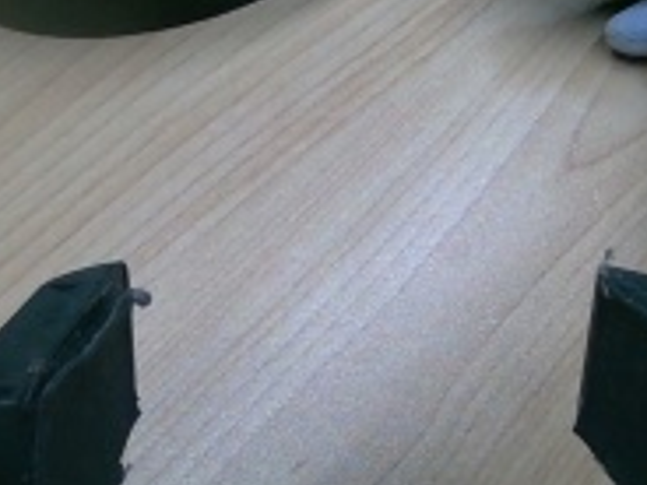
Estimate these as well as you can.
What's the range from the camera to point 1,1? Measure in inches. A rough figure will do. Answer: 8 inches.
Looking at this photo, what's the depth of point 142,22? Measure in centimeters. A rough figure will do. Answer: 20 centimeters.
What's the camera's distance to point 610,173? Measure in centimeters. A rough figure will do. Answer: 16 centimeters.
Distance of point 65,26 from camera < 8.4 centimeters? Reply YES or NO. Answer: NO.
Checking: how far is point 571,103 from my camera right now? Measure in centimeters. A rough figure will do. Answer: 18 centimeters.
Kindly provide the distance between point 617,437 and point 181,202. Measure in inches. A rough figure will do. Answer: 4 inches.
